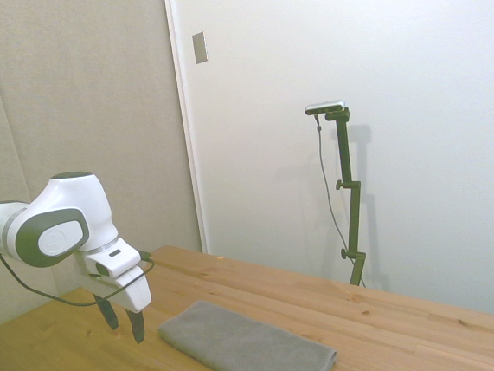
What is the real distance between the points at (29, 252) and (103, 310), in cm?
26.2
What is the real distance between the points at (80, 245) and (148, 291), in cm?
14.5
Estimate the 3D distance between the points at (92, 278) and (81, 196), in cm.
19.2
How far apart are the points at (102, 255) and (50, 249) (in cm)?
9.9
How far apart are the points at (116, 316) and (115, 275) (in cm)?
20.2
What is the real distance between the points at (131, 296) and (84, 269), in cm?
10.4
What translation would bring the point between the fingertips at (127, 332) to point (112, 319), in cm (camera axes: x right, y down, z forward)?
-3.6, -2.1, 1.7
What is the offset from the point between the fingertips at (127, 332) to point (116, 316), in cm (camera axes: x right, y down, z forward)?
-3.0, -2.5, 2.3
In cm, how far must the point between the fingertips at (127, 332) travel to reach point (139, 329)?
5.9
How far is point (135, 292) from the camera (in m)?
0.595
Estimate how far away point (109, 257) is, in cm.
59.7
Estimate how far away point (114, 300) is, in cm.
64.4
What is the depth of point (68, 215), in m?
0.538
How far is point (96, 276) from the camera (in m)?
0.630
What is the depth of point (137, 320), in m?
0.655
